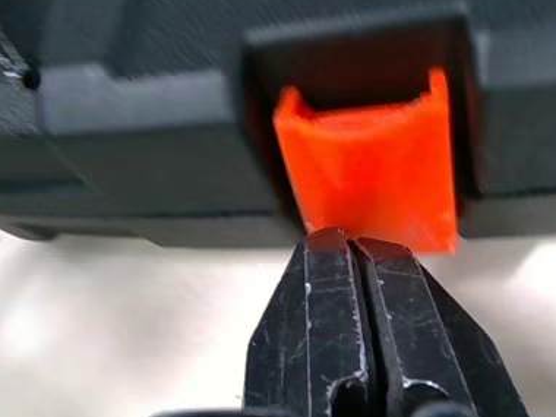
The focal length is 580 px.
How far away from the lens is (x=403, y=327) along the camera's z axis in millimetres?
73

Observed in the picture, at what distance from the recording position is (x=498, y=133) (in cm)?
7.9

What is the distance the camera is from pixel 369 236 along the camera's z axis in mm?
106

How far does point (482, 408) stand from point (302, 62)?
53 mm

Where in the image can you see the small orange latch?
[370, 164]

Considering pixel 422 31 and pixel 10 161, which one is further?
pixel 10 161

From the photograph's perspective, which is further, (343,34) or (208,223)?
(208,223)

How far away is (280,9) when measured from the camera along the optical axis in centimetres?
8.7

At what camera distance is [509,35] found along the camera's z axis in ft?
0.242

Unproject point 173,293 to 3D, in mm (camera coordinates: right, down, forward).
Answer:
(-24, 20, 135)

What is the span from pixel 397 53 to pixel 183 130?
0.110 ft

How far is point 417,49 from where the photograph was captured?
0.081 meters

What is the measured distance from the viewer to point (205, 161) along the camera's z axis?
9.5 centimetres

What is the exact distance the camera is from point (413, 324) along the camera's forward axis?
0.074m

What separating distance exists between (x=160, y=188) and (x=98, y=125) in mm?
16

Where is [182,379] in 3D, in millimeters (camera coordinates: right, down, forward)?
(-21, 37, 124)
